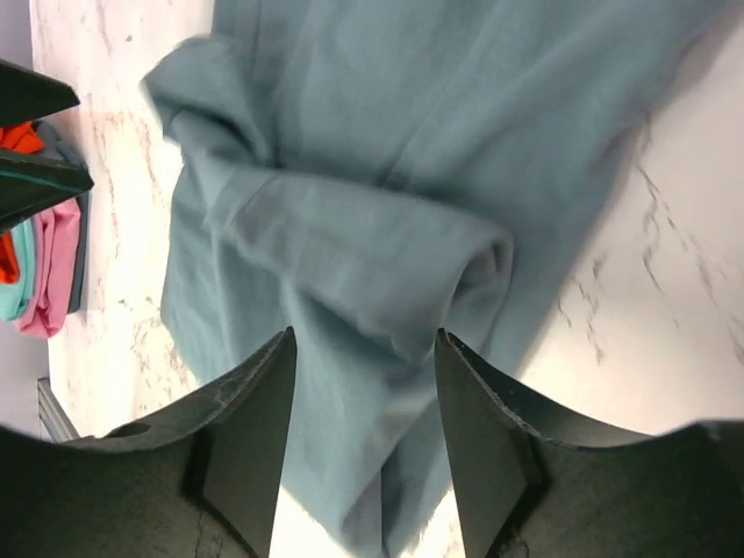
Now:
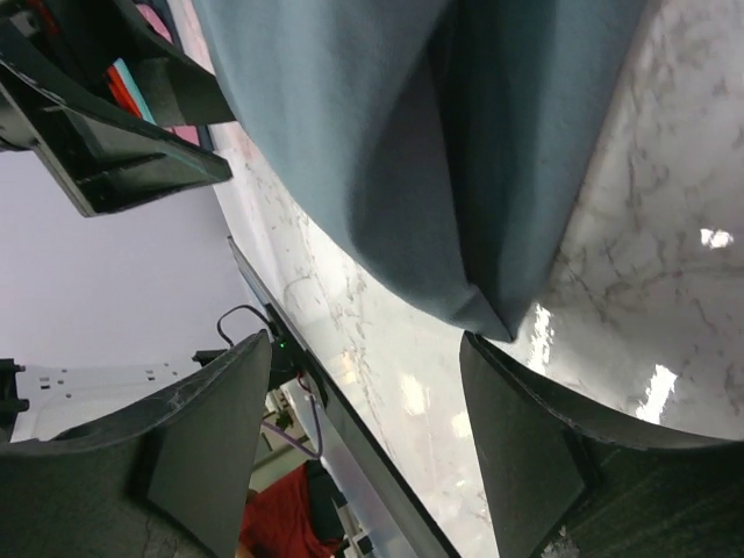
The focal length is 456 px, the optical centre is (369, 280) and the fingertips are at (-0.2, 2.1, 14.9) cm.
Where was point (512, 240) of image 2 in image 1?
[401, 516]
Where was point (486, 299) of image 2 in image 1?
[382, 544]
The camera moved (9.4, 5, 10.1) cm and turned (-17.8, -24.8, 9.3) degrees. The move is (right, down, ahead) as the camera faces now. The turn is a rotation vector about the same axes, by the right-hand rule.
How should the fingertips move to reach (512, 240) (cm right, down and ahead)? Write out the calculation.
Match in image 1: (401, 516)
Lens distortion: small
With the camera's turn undone = (401, 516) rotated by (17.8, 24.8, -9.3) degrees = (635, 351)
Disparity in x = 635 - 512 = 123 px
Pixels from centre = 635 - 369 = 266 px
Depth = (focal length * move right - pixels from centre * move ahead) / disparity = (456 * 9.4 - 266 * 10.1) / 123 = (4286.4 - 2686.6) / 123 = 1599.8 / 123 = 13.0 cm
Right of the camera = (x - centre x) * depth / focal length = (512 - 369) * 13.0 / 456 = 4.1 cm
Down from the camera = (y - centre y) * depth / focal length = (240 - 280) * 13.0 / 456 = -1.1 cm
From the fingertips = (right, down, depth) - fingertips = (4.1, -1.1, 13.0) - (-0.2, 2.1, 14.9) = (4.3, -3.2, -1.9) cm
Would closing now pinch that exact spot? no
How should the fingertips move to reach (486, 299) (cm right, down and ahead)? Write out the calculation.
Match in image 1: (382, 544)
Lens distortion: small
With the camera's turn undone = (382, 544) rotated by (17.8, 24.8, -9.3) degrees = (615, 377)
Disparity in x = 615 - 486 = 129 px
Pixels from centre = 615 - 369 = 246 px
Depth = (focal length * move right - pixels from centre * move ahead) / disparity = (456 * 9.4 - 246 * 10.1) / 129 = (4286.4 - 2484.6) / 129 = 1801.8 / 129 = 14.0 cm
Right of the camera = (x - centre x) * depth / focal length = (486 - 369) * 14.0 / 456 = 3.6 cm
Down from the camera = (y - centre y) * depth / focal length = (299 - 280) * 14.0 / 456 = 0.6 cm
From the fingertips = (right, down, depth) - fingertips = (3.6, 0.6, 14.0) - (-0.2, 2.1, 14.9) = (3.8, -1.5, -0.9) cm
Would closing now pinch that exact spot? maybe
